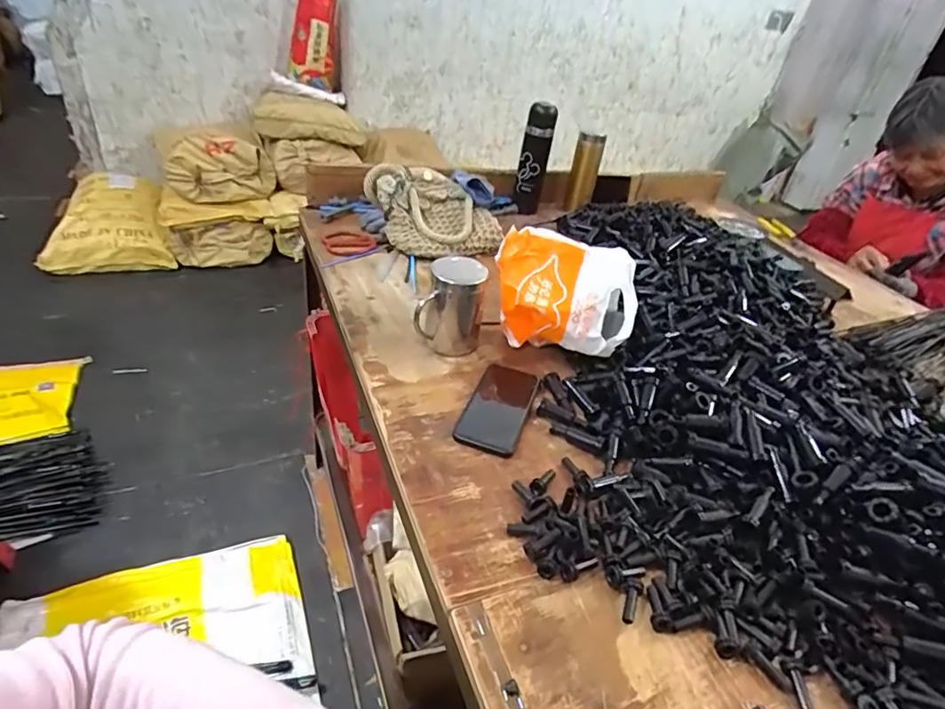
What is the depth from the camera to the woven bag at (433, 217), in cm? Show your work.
Opposite edges: (367, 172), (497, 248)
True span across the view ≈ 29.5 cm
Span in the image = √((497 - 367)² + (248 - 172)²) = 151 px
Focal length ≈ 530 px
Distance from the camera = focal length · true span / span in the image = 530 · 29.5 / 151 = 103.5 cm
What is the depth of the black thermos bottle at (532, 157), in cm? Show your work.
Opposite edges: (545, 102), (522, 214)
True span across the view ≈ 25.8 cm
Span in the image = √((545 - 522)² + (214 - 102)²) = 114 px
Distance from the camera = focal length · true span / span in the image = 530 · 25.8 / 114 = 119.9 cm
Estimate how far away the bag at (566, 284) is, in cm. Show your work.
Opposite edges: (500, 291), (636, 292)
True span across the view ≈ 19.5 cm
Span in the image = √((636 - 500)² + (292 - 291)²) = 136 px
Distance from the camera = focal length · true span / span in the image = 530 · 19.5 / 136 = 76.0 cm
